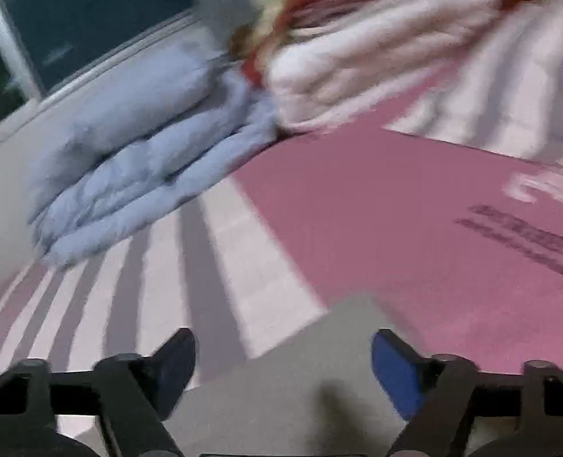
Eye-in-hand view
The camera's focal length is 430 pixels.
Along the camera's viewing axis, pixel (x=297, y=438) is 0.208 m out.
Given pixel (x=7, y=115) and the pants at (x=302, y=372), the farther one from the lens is pixel (x=7, y=115).
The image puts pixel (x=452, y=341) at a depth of 0.221 m.
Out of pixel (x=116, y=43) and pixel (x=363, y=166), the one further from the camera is pixel (x=116, y=43).
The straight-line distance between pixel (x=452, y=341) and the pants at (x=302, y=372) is 0.092 m.
